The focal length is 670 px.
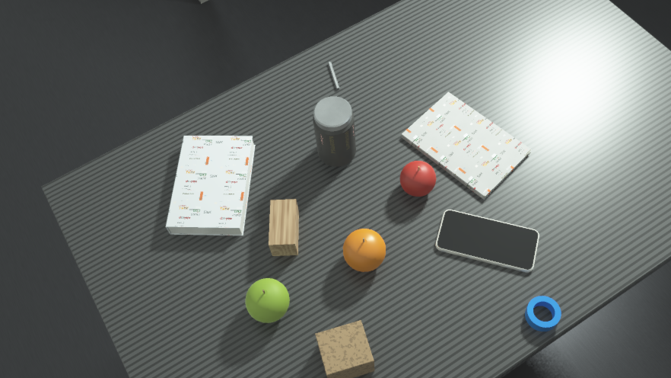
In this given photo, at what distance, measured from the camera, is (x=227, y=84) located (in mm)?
2241

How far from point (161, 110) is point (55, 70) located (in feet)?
1.453

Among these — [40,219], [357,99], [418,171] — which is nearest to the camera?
[418,171]

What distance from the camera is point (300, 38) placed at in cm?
232.4

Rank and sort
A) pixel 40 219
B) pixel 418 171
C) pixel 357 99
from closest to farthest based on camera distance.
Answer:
pixel 418 171 → pixel 357 99 → pixel 40 219

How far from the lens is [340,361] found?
0.959m

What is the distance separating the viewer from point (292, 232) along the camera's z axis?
1081mm

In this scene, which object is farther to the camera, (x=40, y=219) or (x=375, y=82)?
(x=40, y=219)

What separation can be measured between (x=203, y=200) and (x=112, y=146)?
112.7 cm

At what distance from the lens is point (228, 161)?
117.5 cm

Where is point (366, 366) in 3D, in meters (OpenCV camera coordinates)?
(0.044, 0.256, 0.971)

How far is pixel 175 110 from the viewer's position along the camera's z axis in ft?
7.220

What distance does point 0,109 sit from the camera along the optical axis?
2251 mm

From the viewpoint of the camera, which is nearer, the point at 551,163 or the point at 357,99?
the point at 551,163

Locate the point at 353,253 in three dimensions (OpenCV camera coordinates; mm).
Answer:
(28, 99, 1042)

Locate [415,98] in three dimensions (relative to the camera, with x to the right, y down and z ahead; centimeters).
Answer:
(14.9, -16.8, 125.3)

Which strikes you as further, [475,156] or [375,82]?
[375,82]

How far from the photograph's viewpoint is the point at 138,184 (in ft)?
3.926

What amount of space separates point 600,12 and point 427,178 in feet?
1.790

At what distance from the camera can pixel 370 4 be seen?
2384 millimetres

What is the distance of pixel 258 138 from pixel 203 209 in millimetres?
181

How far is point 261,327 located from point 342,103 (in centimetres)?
38.2

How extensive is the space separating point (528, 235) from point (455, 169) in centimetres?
16.6
